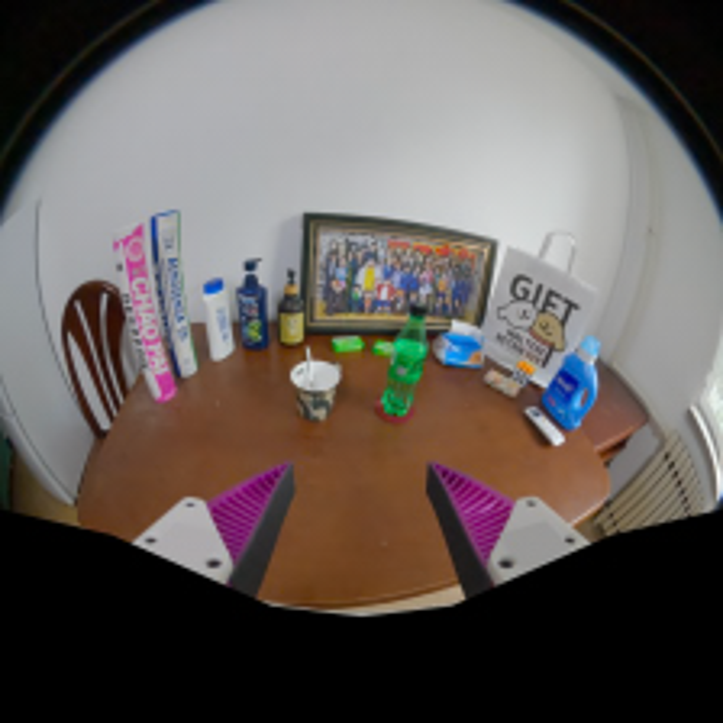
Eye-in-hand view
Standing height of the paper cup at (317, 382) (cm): 9.4
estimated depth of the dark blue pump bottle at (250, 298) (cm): 64.5
